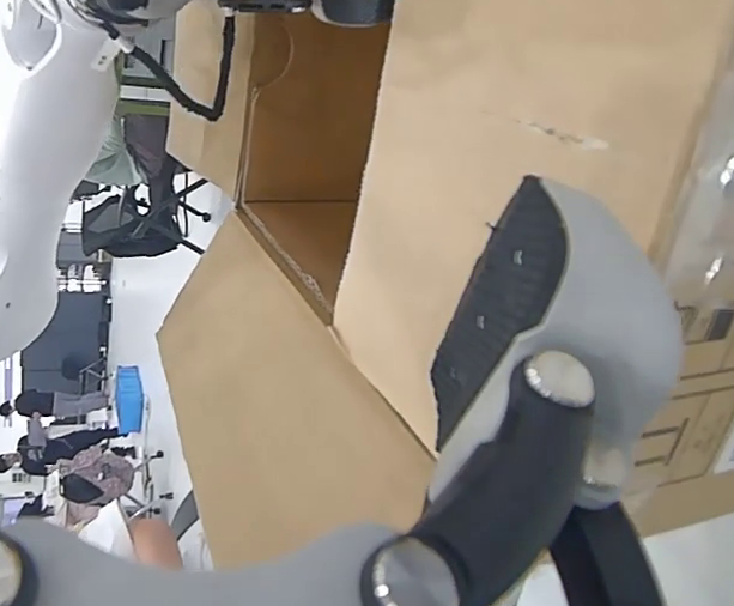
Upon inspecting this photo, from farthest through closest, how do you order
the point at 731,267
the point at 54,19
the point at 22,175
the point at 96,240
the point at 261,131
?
the point at 96,240, the point at 261,131, the point at 22,175, the point at 54,19, the point at 731,267

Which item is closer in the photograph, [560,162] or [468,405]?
[468,405]

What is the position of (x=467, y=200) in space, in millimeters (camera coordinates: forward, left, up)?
(187, -30, 32)

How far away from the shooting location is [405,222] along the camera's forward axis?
8.63 inches

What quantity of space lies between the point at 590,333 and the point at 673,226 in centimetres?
6.6

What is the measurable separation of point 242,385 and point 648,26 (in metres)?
0.26

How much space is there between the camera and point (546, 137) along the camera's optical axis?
0.516 feet

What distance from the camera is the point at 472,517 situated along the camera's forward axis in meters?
0.07

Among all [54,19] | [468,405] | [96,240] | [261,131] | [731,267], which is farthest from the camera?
[96,240]

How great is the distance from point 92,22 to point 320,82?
0.17 metres

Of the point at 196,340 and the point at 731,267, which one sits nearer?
the point at 731,267

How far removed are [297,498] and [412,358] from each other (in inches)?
3.59

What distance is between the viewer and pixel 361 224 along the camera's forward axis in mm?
247

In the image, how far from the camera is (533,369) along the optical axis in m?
0.08

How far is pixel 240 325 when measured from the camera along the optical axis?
35.1 cm

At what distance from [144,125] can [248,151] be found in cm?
211.1

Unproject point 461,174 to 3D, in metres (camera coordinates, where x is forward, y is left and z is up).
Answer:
(0.188, -0.029, 0.040)

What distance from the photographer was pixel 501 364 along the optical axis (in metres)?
0.09

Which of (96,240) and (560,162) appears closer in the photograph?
(560,162)

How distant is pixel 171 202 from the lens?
2.56 meters

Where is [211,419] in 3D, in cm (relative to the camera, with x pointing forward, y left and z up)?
(34.1, 9.2, -7.0)

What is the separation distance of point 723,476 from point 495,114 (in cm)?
12.6

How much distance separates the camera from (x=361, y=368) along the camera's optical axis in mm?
260
